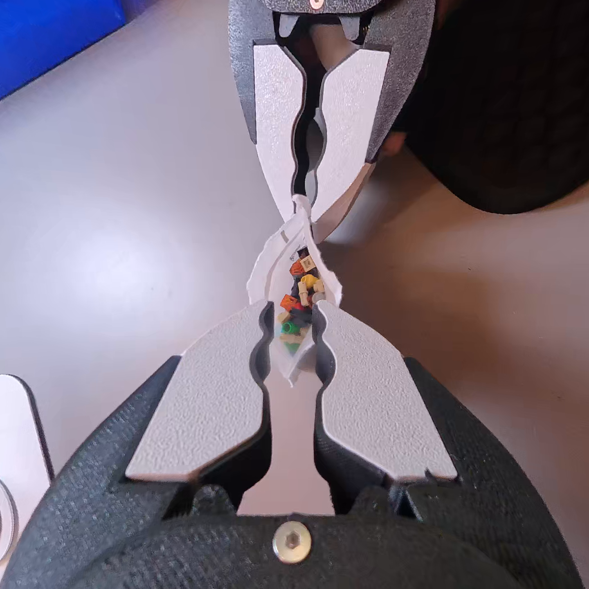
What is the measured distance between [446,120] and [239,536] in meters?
0.23

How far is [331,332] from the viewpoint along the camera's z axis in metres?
0.10

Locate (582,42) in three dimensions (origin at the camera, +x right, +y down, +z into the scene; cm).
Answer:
(15.5, -13.3, 18.5)

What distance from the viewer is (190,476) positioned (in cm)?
5.9

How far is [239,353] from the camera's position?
9.5 centimetres

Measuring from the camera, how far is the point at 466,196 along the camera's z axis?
0.20m

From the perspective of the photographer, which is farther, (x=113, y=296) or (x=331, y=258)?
(x=113, y=296)

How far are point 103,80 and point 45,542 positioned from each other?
0.34 meters

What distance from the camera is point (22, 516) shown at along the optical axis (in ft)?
0.82

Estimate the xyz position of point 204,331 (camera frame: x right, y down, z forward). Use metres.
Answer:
(-0.069, 0.031, 0.238)

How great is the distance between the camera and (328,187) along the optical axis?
0.557ft

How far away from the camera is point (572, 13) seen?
0.618 feet

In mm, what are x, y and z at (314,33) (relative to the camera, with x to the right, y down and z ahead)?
(9, -122, 164)

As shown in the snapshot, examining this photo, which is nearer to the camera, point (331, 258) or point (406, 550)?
point (406, 550)

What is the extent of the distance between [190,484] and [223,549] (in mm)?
17

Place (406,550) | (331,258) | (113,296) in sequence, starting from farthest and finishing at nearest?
(113,296)
(331,258)
(406,550)

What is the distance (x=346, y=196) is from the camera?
0.560 ft

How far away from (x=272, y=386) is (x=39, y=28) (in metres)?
0.33

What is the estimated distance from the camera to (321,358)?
0.330 feet

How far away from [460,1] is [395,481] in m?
0.27

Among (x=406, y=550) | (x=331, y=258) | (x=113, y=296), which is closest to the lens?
(x=406, y=550)

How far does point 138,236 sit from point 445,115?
0.23 meters
